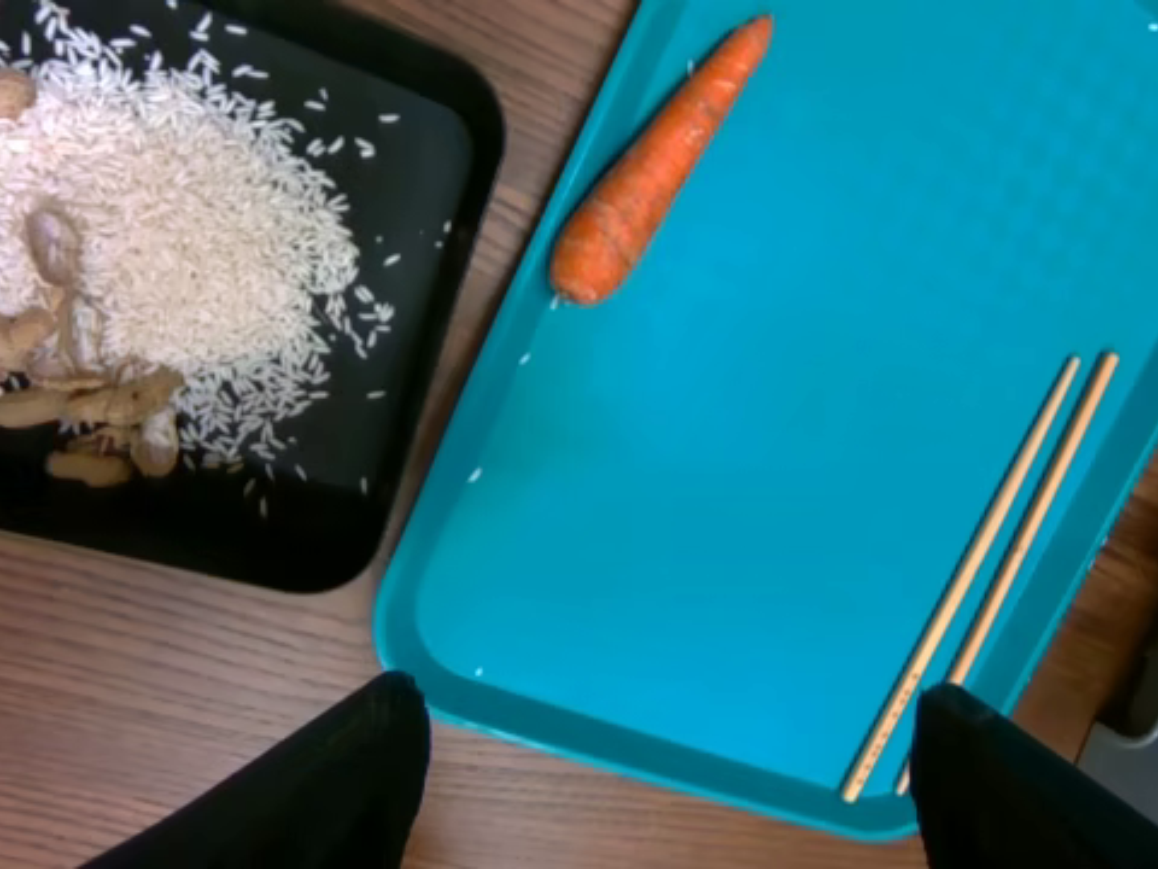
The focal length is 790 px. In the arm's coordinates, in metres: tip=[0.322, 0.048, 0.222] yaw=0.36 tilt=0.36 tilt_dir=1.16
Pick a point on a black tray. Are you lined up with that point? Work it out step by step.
Black tray: at (179, 520)
Going straight down, the gripper lands at: (525, 406)
Error right in the image: about -0.126 m
Error up in the image: about -0.038 m
Image right, in the arm's axes = (cos(yaw), sin(yaw)) = (cos(0.36), sin(0.36)) = (0.936, 0.352)
Image up, in the arm's axes = (-sin(yaw), cos(yaw)) = (-0.352, 0.936)
Move = error right * image right + error up * image up = -0.126 * (0.936, 0.352) + (-0.038) * (-0.352, 0.936) = (-0.105, -0.080) m
Goal = tip + move = (0.322, 0.048) + (-0.105, -0.080) = (0.217, -0.032) m
Distance to move = sqrt((-0.105)^2 + (-0.080)^2) = 0.132 m
Lined up (within 0.02 m)? 0.132 >= 0.02, so no
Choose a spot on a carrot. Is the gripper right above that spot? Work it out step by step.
Carrot: at (609, 230)
Going straight down, the gripper lands at: (525, 406)
Error right in the image: about 0.029 m
Error up in the image: about 0.067 m
Image right, in the arm's axes = (cos(yaw), sin(yaw)) = (cos(0.36), sin(0.36)) = (0.936, 0.352)
Image up, in the arm's axes = (-sin(yaw), cos(yaw)) = (-0.352, 0.936)
Move = error right * image right + error up * image up = 0.029 * (0.936, 0.352) + 0.067 * (-0.352, 0.936) = (0.004, 0.073) m
Goal = tip + move = (0.322, 0.048) + (0.004, 0.073) = (0.326, 0.121) m
Distance to move = sqrt(0.004^2 + 0.073^2) = 0.073 m
Lined up (within 0.02 m)? 0.073 >= 0.02, so no
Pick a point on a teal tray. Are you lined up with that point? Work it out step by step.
Teal tray: at (990, 191)
Going straight down, the gripper lands at: (525, 406)
Error right in the image: about 0.201 m
Error up in the image: about 0.090 m
Image right, in the arm's axes = (cos(yaw), sin(yaw)) = (cos(0.36), sin(0.36)) = (0.936, 0.352)
Image up, in the arm's axes = (-sin(yaw), cos(yaw)) = (-0.352, 0.936)
Move = error right * image right + error up * image up = 0.201 * (0.936, 0.352) + 0.090 * (-0.352, 0.936) = (0.156, 0.155) m
Goal = tip + move = (0.322, 0.048) + (0.156, 0.155) = (0.478, 0.203) m
Distance to move = sqrt(0.156^2 + 0.155^2) = 0.220 m
Lined up (within 0.02 m)? 0.220 >= 0.02, so no
